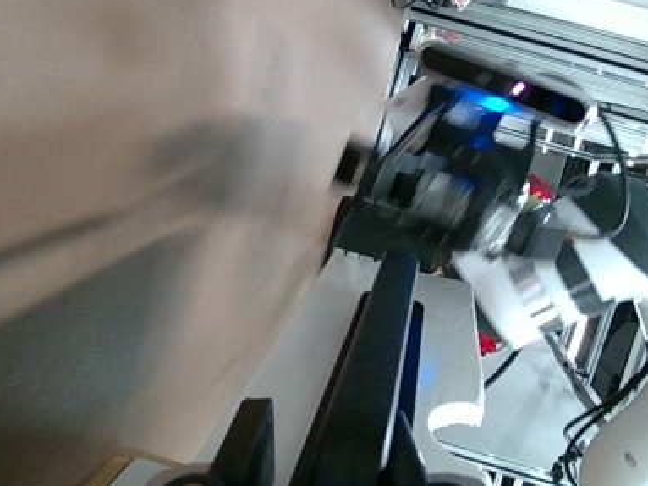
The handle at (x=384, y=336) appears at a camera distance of 186 mm.
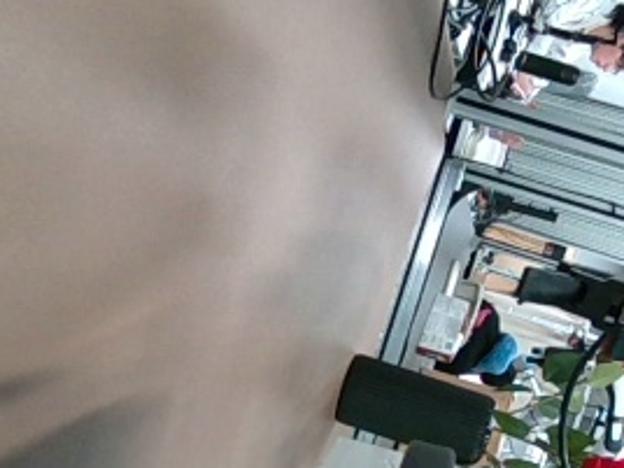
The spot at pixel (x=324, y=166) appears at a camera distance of 700 mm.
